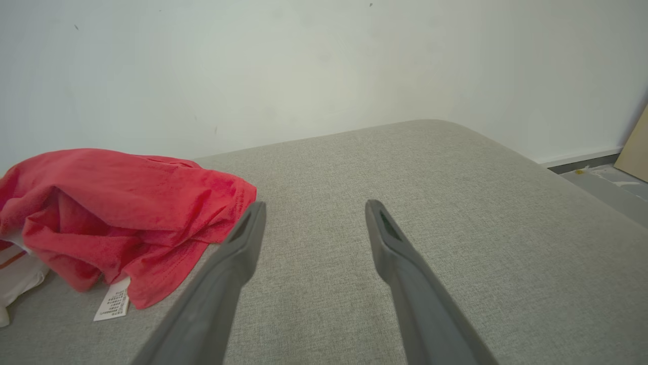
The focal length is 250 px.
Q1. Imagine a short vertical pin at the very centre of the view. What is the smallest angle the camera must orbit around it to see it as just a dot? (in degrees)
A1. ~57°

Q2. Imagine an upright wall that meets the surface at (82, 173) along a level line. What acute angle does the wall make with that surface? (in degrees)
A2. ~35°

